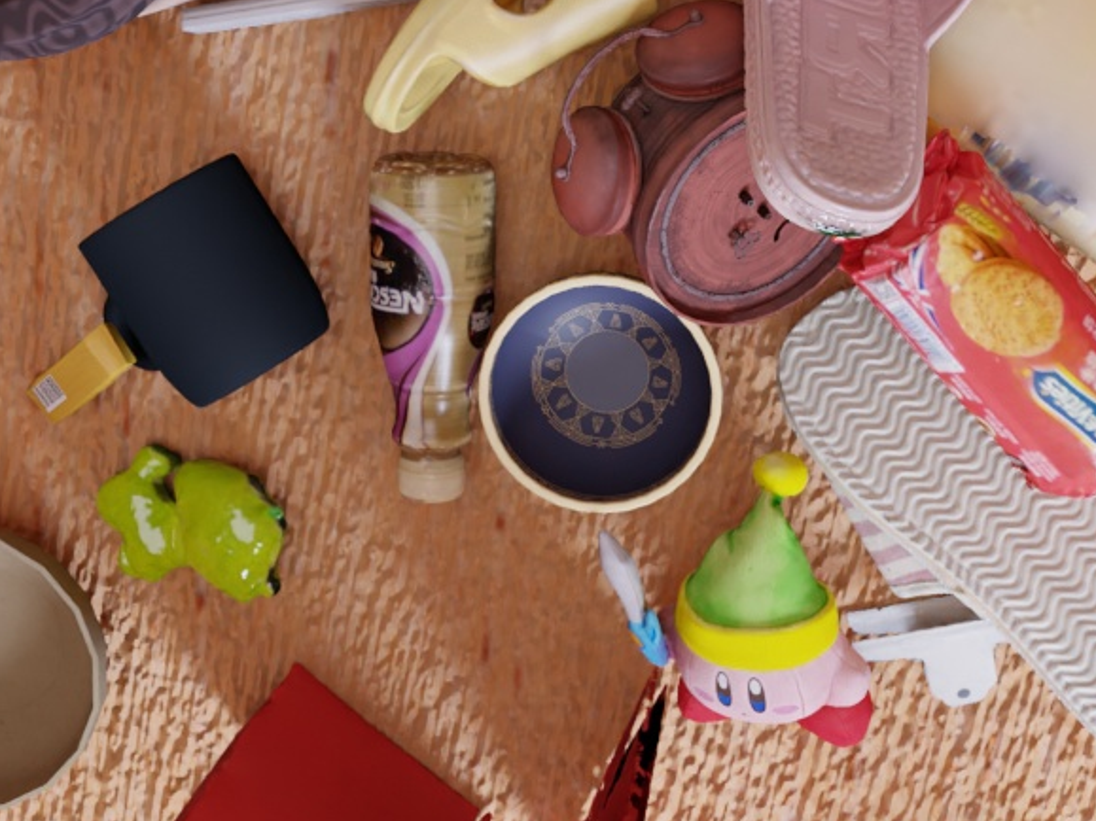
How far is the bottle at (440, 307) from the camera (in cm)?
82.9
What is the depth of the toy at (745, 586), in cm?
82.3
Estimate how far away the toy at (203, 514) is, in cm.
87.2
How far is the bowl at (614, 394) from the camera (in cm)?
82.7
